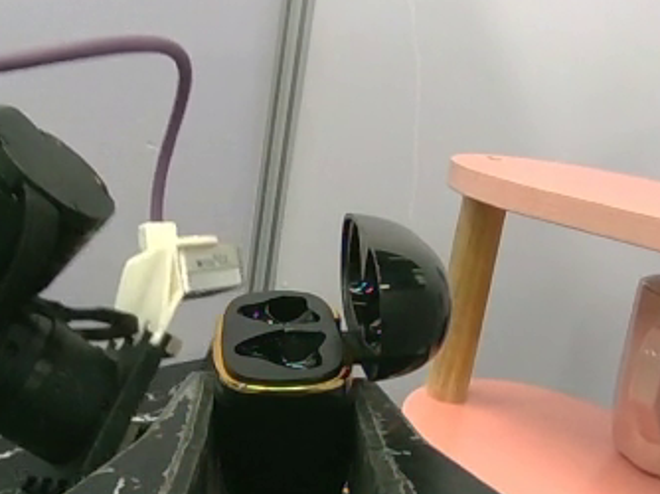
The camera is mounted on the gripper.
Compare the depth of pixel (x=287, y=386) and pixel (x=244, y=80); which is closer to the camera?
pixel (x=287, y=386)
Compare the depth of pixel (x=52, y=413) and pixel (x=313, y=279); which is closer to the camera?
pixel (x=52, y=413)
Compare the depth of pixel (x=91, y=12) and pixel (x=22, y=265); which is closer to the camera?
pixel (x=22, y=265)
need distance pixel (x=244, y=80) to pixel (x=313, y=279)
roughly 27.9 centimetres
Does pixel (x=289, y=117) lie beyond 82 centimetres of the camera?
yes
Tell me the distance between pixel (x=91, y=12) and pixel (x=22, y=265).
roughly 62.7 centimetres
